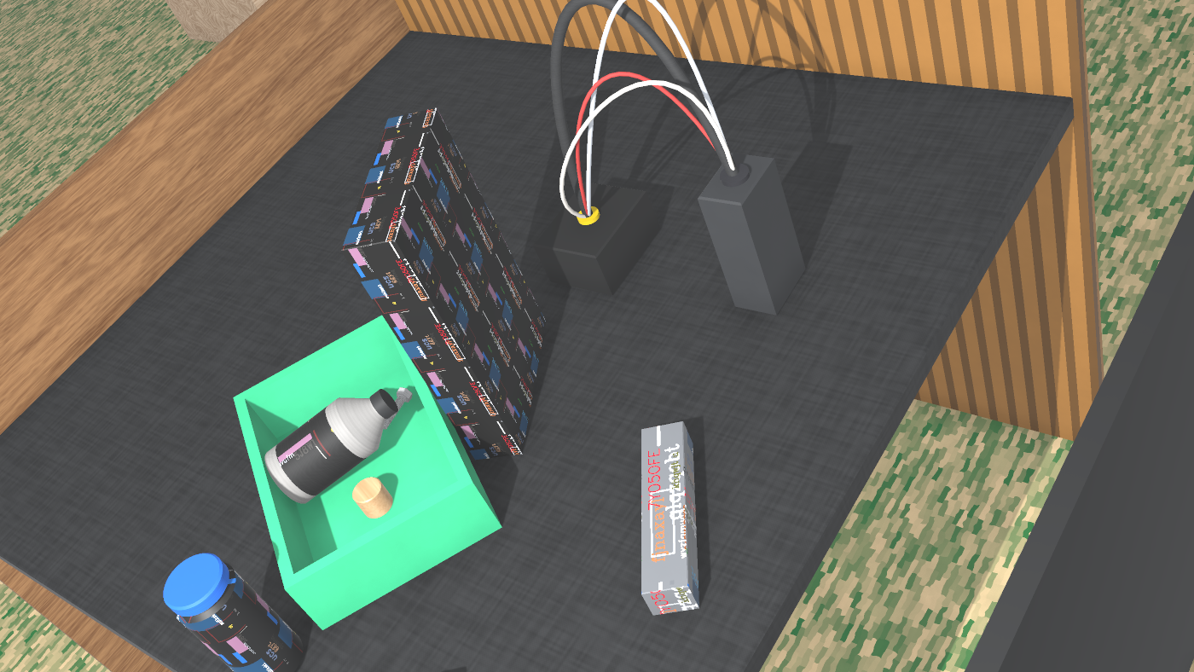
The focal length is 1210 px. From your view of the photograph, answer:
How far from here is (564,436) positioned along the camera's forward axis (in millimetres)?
1252

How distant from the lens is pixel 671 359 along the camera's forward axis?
127.7 cm

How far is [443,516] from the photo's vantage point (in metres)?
1.155

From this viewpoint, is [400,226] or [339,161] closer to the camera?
[400,226]

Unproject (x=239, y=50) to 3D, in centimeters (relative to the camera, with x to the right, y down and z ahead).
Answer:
(-51.1, -40.8, 173.2)

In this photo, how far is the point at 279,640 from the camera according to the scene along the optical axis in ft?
3.699

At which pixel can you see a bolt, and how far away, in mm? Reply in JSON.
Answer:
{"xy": [400, 401], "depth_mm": 1350}

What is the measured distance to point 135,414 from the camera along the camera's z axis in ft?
4.962

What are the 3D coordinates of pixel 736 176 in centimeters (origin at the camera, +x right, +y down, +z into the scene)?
(13.6, -15.7, 118.6)

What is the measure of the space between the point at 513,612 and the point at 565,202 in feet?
1.485

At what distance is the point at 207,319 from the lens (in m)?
1.603

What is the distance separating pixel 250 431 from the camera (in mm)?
1300

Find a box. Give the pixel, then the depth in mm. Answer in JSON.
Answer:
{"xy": [669, 520], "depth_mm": 1088}

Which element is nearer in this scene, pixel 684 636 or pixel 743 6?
pixel 684 636

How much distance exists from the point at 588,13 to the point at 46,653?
4.941 ft

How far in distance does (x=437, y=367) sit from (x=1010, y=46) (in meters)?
0.731

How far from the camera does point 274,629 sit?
3.681 feet

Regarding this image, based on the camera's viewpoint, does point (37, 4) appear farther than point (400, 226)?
Yes

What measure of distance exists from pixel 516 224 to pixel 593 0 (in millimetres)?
433
